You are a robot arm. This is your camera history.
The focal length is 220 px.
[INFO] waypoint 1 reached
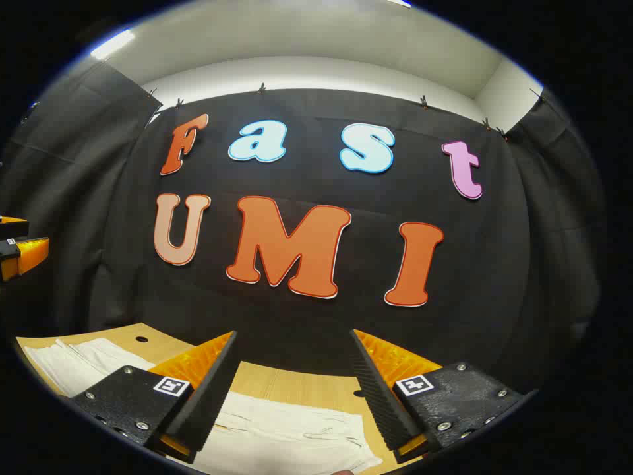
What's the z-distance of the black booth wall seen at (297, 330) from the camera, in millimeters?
516
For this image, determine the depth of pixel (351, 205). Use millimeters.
544
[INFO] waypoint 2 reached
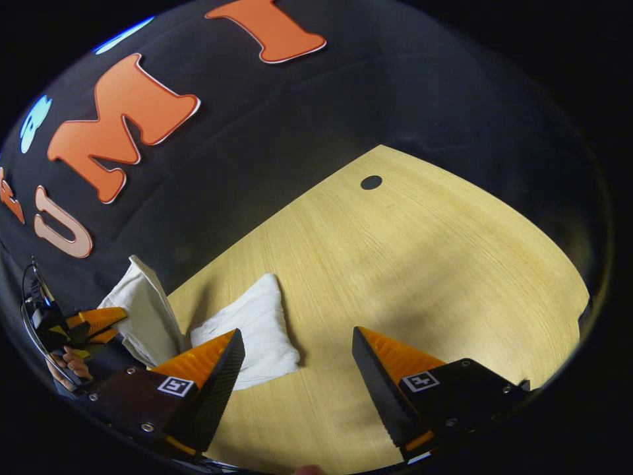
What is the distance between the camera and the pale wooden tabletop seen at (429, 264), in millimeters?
278
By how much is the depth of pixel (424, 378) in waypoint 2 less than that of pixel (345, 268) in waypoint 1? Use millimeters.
449
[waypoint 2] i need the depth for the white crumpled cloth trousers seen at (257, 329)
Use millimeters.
331
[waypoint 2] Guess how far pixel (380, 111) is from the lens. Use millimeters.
475
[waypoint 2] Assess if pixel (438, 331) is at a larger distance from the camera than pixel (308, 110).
no
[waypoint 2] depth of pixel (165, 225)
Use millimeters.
504
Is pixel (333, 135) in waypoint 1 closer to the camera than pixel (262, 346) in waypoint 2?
no
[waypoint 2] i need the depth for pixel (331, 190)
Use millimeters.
529
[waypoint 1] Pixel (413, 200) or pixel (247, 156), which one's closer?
pixel (413, 200)
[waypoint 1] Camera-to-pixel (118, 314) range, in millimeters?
579
